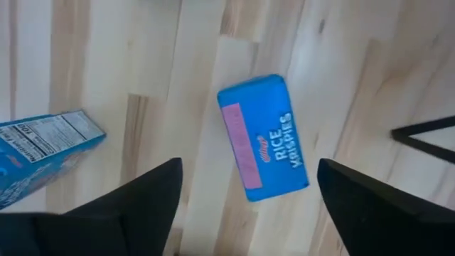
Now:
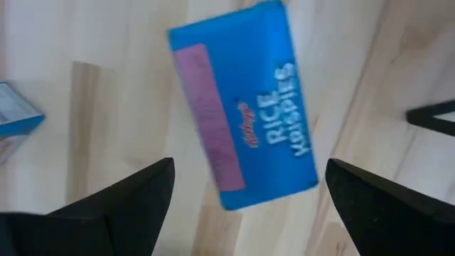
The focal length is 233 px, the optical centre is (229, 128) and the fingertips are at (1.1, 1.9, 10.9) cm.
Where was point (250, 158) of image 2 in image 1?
[265, 168]
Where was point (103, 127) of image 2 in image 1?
[149, 142]
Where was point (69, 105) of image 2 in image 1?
[124, 126]
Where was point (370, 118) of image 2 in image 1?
[362, 136]
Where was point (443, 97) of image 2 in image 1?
[419, 120]
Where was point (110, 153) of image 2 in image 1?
[154, 162]
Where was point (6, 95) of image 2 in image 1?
[83, 119]
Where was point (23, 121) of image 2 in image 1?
[94, 139]
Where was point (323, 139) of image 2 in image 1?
[323, 151]
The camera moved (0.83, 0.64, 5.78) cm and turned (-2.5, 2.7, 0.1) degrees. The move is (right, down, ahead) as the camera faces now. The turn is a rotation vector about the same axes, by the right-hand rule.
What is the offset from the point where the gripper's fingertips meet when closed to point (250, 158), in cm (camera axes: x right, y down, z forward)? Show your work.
Match in image 1: (265, 168)
Lens distortion: small
Without the rotation = (265, 168) rotated by (2.5, -2.7, -0.1) degrees = (254, 157)
Disparity in x = 254 − 250 = 4 px, too small to triangulate
Depth ≈ 8.6 cm
Right of the camera = (x − centre x) × depth / focal length = (250 − 229) × 8.6 / 233 = 0.8 cm
Down from the camera = (y − centre y) × depth / focal length = (158 − 128) × 8.6 / 233 = 1.1 cm
From the fingertips = (right, down, depth) − fingertips = (0.8, 1.1, 8.6) − (1.1, 1.9, 10.9) = (-0.3, -0.8, -2.3) cm
Would closing now pinch that exact spot? maybe
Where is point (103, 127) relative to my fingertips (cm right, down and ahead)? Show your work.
Match in image 1: (149, 142)
Lens distortion: small
Without the rotation = (149, 142) rotated by (2.5, -2.7, -0.1) degrees = (137, 132)
Disparity in x = 137 − 103 = 34 px
Pixels from centre = 137 − 229 = -92 px
Depth = (focal length × move right − pixels from centre × move ahead) / disparity = (233 × 0.83 − (-92) × 5.78) / 34 = (193.39 − (-531.76)) / 34 = 725.15 / 34 = 21.3 cm
Right of the camera = (x − centre x) × depth / focal length = (103 − 229) × 21.3 / 233 = -11.5 cm
Down from the camera = (y − centre y) × depth / focal length = (127 − 128) × 21.3 / 233 = -0.1 cm
From the fingertips = (right, down, depth) − fingertips = (-11.5, -0.1, 21.3) − (1.1, 1.9, 10.9) = (-12.6, -2.0, 10.4) cm
Would closing now pinch that exact spot? no
